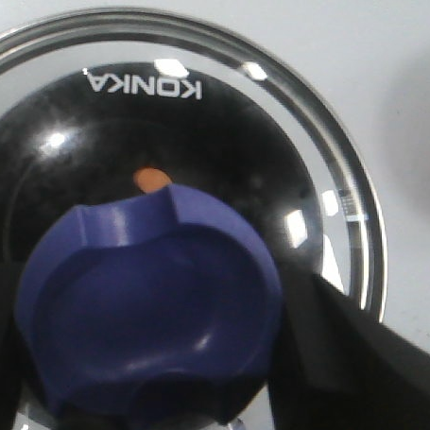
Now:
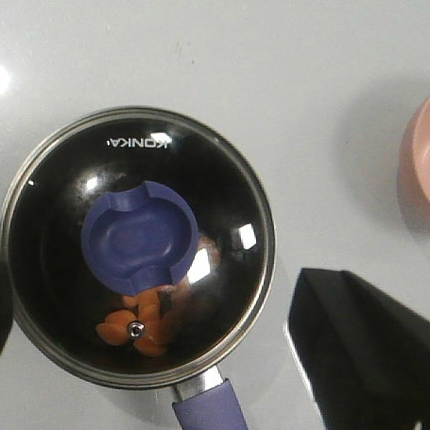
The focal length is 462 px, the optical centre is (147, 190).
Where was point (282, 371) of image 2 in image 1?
hidden
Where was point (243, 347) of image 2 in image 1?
hidden
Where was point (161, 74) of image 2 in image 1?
[181, 3]
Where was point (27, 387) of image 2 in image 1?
out of view
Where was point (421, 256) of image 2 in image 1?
out of view
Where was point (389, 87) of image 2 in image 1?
out of view
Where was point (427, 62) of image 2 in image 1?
out of view
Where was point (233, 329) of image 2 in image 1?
hidden
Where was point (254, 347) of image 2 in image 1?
hidden
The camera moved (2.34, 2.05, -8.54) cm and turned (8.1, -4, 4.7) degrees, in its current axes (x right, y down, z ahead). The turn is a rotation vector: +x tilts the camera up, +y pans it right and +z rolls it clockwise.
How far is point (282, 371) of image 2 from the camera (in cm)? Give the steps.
In image 1: hidden, so can't triangulate
Estimated depth ≈ 36.8 cm
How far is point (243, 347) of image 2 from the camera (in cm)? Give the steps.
In image 1: hidden, so can't triangulate
Estimated depth ≈ 37.0 cm
